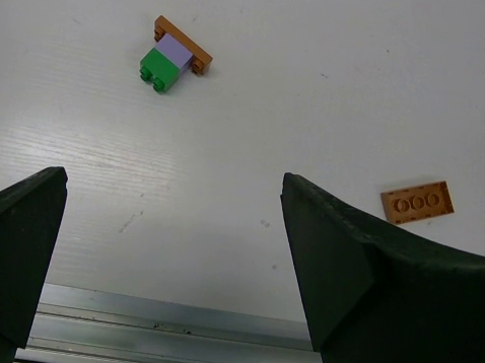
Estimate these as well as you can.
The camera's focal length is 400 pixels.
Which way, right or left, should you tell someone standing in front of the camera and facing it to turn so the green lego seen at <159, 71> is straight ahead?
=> Right.
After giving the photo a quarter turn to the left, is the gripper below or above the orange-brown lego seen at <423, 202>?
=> Below.
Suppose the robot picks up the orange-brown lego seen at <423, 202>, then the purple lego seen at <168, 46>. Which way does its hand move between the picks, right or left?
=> Left.
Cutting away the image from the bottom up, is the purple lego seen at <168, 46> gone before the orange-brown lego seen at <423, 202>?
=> No.
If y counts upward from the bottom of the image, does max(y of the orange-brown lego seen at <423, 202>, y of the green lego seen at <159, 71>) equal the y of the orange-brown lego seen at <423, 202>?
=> No.
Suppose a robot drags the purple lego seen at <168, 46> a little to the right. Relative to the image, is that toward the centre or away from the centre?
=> Toward the centre.
